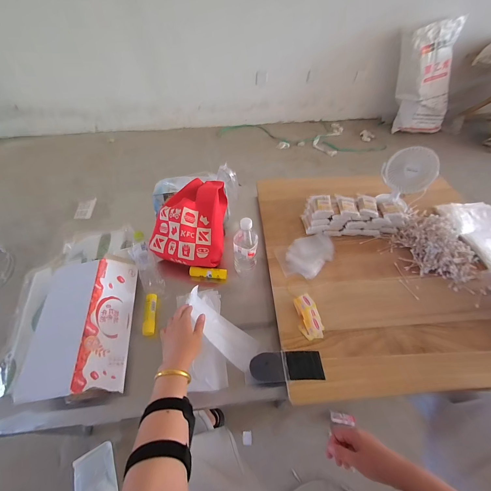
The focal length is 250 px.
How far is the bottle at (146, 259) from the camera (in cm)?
78.8
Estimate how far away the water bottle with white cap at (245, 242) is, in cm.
71.0
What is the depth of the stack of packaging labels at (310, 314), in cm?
65.0
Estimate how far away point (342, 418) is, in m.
0.908
